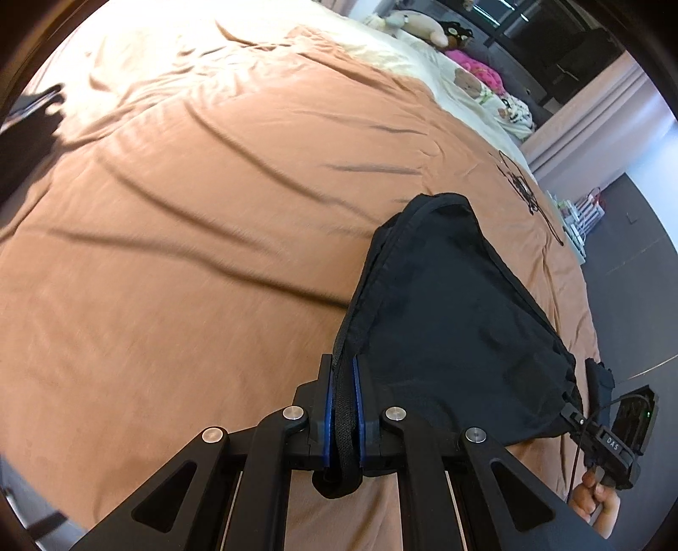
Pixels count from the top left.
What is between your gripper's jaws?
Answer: Part of the black fabric
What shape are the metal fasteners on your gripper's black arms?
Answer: Round
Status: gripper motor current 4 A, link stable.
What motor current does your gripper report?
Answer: My gripper reports a motor current of 4 A.
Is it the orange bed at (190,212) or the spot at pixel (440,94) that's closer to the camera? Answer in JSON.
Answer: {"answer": "orange bed at (190,212)"}
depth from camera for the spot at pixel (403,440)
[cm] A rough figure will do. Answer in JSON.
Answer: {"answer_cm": 6}
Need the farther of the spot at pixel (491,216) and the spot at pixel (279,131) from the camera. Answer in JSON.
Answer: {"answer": "spot at pixel (491,216)"}
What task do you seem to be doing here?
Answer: I seem to be handling or folding a piece of black fabric on a bed.
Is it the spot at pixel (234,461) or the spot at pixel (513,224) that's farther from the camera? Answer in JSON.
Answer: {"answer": "spot at pixel (513,224)"}
